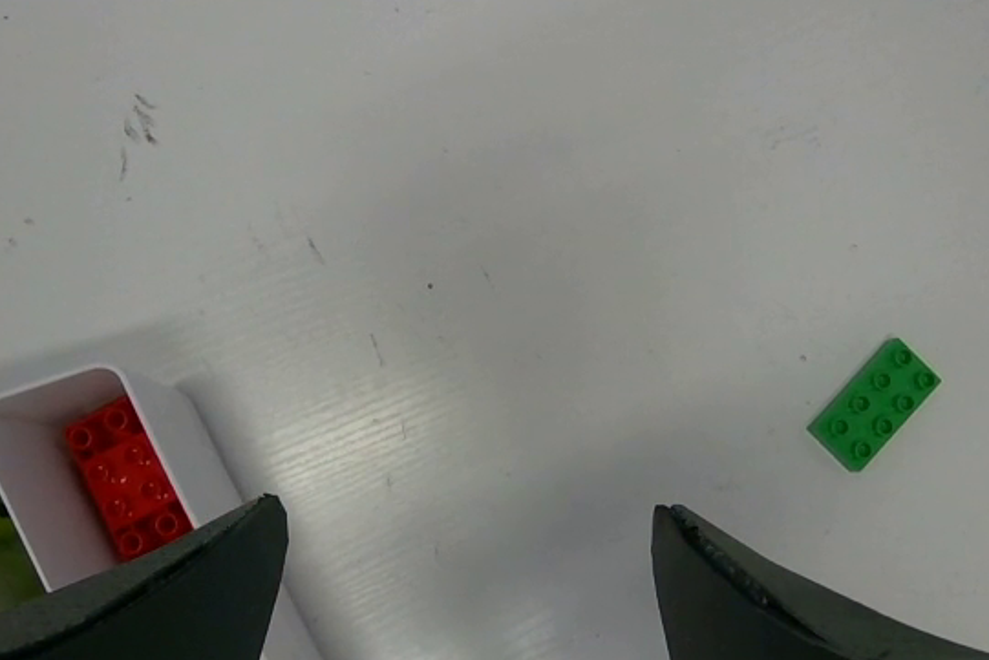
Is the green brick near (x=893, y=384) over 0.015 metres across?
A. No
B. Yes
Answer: B.
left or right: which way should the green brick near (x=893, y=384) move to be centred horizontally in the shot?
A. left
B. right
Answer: A.
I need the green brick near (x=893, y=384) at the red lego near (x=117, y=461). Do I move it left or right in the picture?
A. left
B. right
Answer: A.
